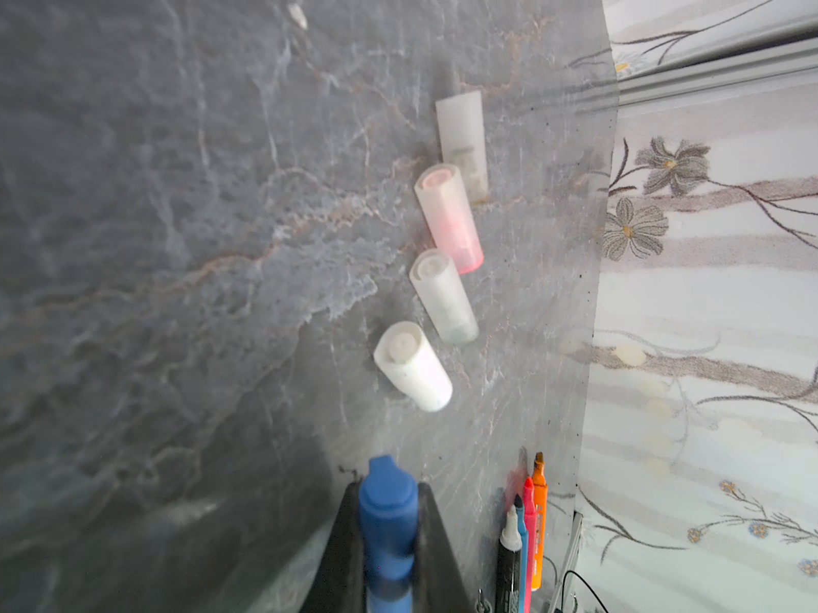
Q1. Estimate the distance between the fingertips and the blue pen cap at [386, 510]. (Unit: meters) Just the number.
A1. 0.027

